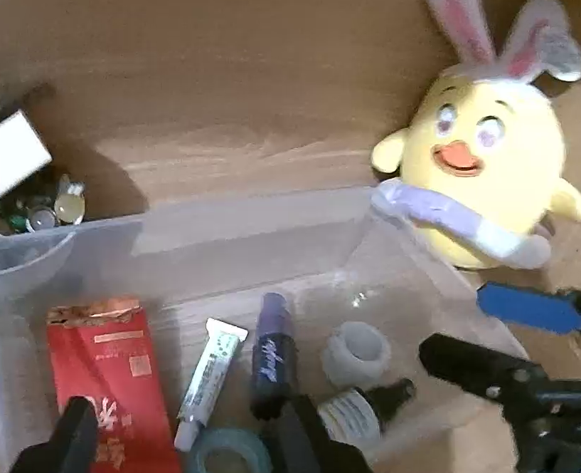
> If I'm looking through this camera, how far away is point (75, 124)?
The camera is 27.6 cm from point (75, 124).
> Depth reading at point (254, 20)?
I'd say 29.8 cm.
> Along the viewing direction, how far away is point (356, 313)?
About 31.3 cm from the camera.
> Tell me the distance from the viewpoint to point (386, 219).
The depth is 30.4 cm.
